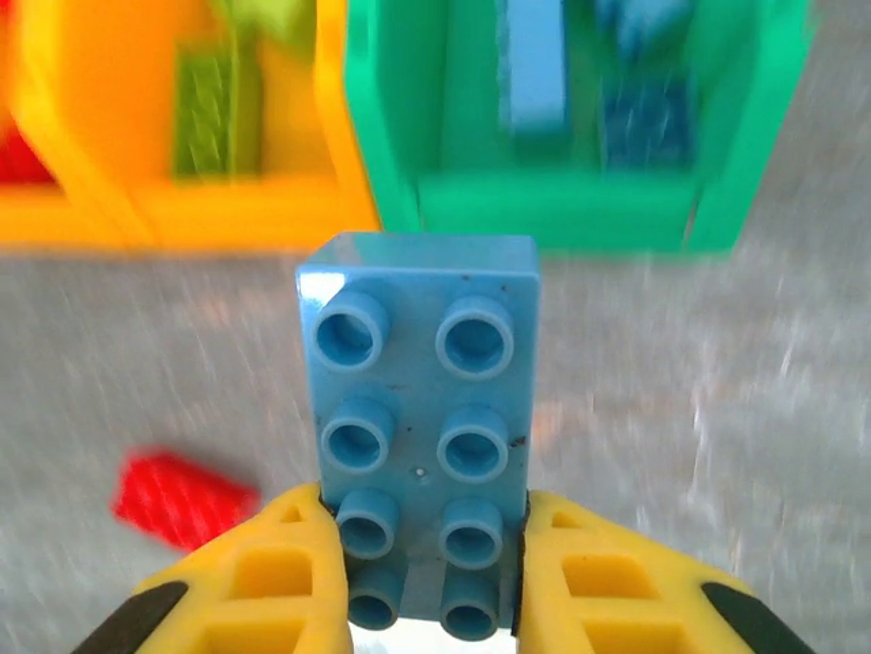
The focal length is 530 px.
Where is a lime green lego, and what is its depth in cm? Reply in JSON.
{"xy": [219, 87], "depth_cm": 23.4}
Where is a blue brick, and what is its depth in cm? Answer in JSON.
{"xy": [422, 320], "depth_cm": 6.9}
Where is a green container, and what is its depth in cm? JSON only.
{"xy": [422, 87], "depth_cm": 19.9}
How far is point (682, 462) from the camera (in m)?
0.20
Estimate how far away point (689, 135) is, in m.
0.18
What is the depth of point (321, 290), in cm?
7.0
